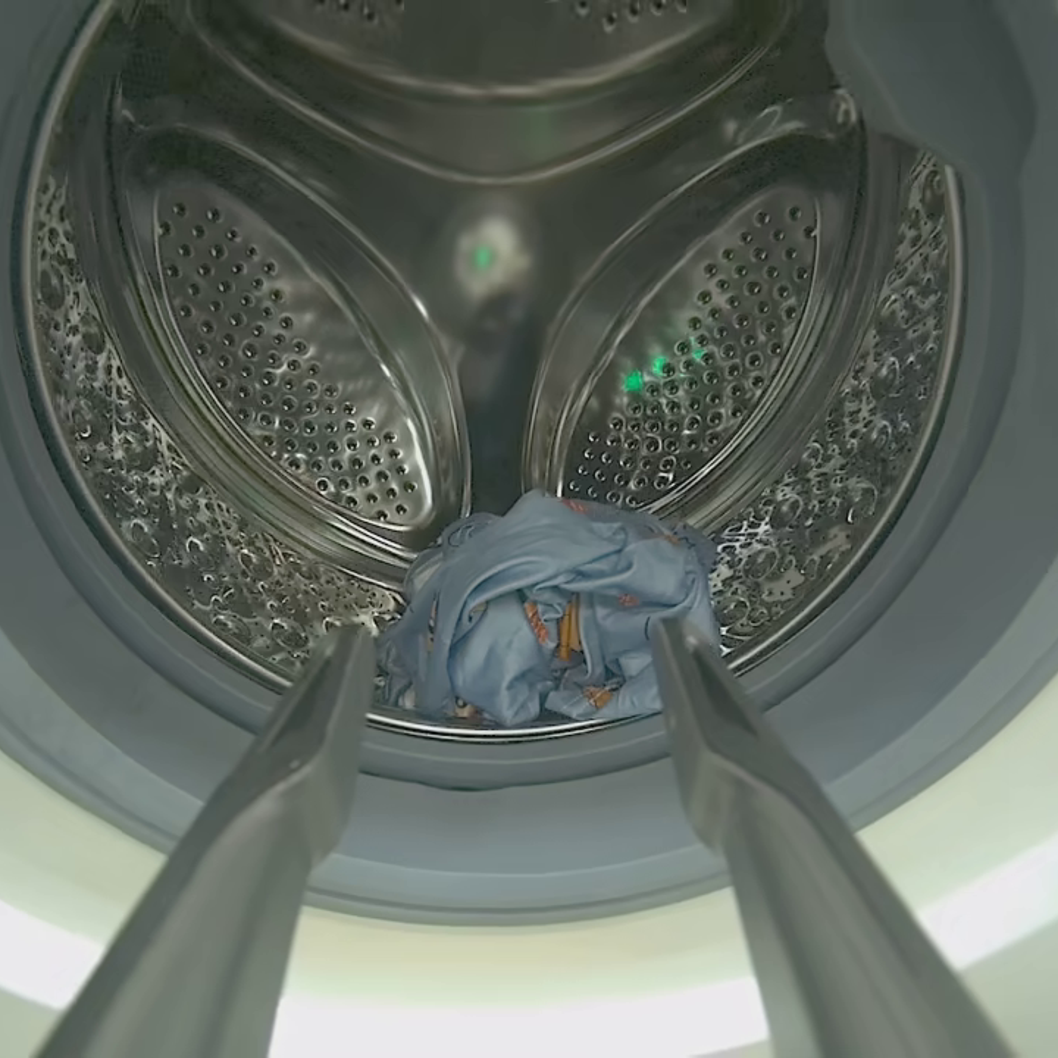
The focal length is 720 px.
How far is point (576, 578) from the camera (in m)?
0.26
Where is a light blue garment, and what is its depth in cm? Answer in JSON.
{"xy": [494, 582], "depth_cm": 26.3}
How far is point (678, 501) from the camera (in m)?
0.47
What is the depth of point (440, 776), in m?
0.26
